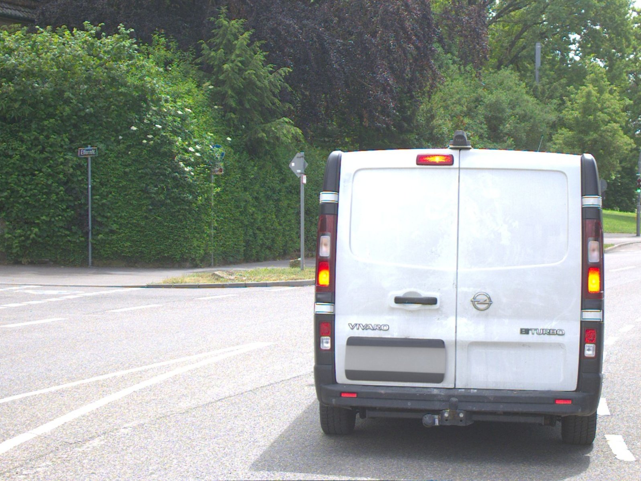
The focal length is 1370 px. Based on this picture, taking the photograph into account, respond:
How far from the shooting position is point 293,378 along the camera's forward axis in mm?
12539

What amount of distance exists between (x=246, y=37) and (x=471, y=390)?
29.2 meters

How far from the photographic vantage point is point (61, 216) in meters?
32.0

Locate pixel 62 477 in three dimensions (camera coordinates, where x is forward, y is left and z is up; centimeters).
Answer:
(777, 146, -133)

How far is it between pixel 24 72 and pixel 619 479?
26.4 metres

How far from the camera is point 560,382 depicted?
8.21 metres

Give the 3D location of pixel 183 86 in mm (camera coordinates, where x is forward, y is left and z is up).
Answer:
(35095, 3496, 3917)

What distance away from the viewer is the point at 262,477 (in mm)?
7964

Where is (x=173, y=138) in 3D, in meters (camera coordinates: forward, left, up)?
(33.06, 3.54, 2.45)

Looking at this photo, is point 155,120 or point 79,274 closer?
point 79,274

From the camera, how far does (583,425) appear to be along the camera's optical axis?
26.6 ft

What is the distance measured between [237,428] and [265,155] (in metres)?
27.7

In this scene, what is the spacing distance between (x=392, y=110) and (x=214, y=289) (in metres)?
23.1

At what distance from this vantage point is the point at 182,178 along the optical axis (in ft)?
108

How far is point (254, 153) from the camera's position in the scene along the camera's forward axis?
1436 inches

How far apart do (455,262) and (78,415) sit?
11.0 ft

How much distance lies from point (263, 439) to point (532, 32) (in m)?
59.8

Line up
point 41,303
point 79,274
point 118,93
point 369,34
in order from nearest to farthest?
1. point 41,303
2. point 79,274
3. point 118,93
4. point 369,34

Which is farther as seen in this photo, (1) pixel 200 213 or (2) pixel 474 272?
(1) pixel 200 213

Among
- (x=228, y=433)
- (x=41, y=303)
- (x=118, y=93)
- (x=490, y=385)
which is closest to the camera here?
(x=490, y=385)

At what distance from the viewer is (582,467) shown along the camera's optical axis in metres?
8.46

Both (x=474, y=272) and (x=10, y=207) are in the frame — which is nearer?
(x=474, y=272)

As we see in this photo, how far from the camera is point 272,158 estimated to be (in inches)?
1479
